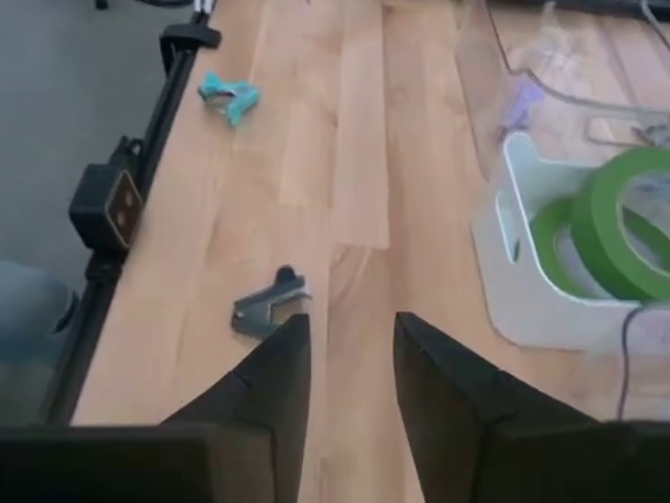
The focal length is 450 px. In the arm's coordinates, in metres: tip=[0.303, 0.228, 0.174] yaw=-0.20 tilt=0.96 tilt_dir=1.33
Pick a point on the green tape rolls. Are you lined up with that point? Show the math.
Green tape rolls: at (659, 210)
Spot straight below the gripper: (311, 467)
Offset right in the picture ≈ 0.263 m
Offset up in the picture ≈ 0.176 m
Picture right, in the arm's axes = (cos(yaw), sin(yaw)) = (cos(-0.20), sin(-0.20)) = (0.980, -0.199)
Picture up, in the arm's axes = (-sin(yaw), cos(yaw)) = (0.199, 0.980)
Move = offset right * picture right + offset up * picture up = 0.263 * (0.980, -0.199) + 0.176 * (0.199, 0.980) = (0.293, 0.120) m
Goal = tip + move = (0.303, 0.228) + (0.293, 0.120) = (0.596, 0.348) m
Distance to move = sqrt(0.293^2 + 0.120^2) = 0.317 m
Lined up (within 0.02 m)? 0.317 >= 0.02, so no
